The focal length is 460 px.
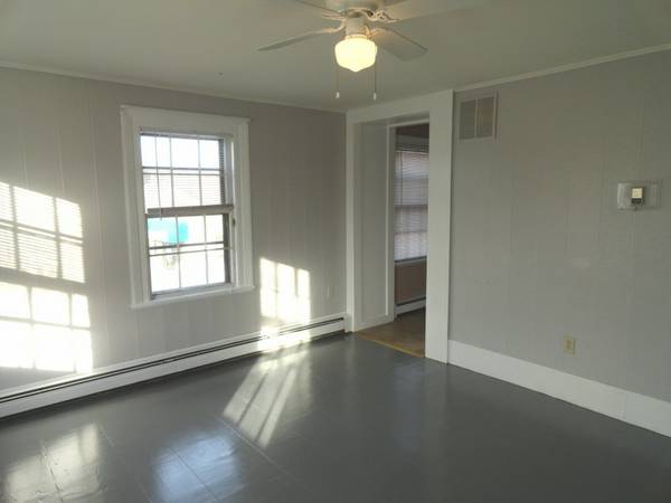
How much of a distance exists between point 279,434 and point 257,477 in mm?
453

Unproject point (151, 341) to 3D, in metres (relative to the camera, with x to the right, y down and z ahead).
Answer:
(-1.49, 0.73, 3.70)

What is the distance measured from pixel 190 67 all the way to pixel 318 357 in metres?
2.65

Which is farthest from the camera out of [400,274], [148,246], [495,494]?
[400,274]

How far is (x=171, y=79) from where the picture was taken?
3.40m

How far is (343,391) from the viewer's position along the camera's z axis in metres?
3.53

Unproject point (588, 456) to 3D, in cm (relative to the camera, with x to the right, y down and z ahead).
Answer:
(147, 119, 265)

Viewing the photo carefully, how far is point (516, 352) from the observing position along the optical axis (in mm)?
3611

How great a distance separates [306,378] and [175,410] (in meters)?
1.06

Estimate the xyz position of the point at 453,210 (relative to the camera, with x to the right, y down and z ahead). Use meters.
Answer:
(1.02, -0.35, 3.94)

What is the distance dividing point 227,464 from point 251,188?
2364mm

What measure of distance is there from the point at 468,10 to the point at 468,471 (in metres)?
2.38

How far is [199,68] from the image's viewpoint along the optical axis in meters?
3.13

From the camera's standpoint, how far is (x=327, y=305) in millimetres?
4891

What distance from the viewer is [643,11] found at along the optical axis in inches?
86.4

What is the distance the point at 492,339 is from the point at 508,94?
1.94 metres

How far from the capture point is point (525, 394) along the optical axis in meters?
3.46

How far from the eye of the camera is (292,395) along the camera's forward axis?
11.3 feet

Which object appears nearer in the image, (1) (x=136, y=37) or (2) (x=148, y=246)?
(1) (x=136, y=37)

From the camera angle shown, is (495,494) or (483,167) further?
(483,167)

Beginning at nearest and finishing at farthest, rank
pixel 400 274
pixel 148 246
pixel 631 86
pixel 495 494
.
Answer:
1. pixel 495 494
2. pixel 631 86
3. pixel 148 246
4. pixel 400 274

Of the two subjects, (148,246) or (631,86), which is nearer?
(631,86)

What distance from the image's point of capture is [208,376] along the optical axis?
3.84m
